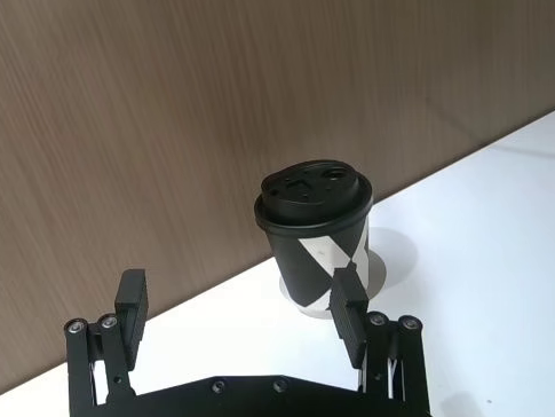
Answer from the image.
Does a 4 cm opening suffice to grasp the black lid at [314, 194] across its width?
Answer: no
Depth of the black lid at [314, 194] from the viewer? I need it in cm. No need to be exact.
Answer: Close to 32 cm.
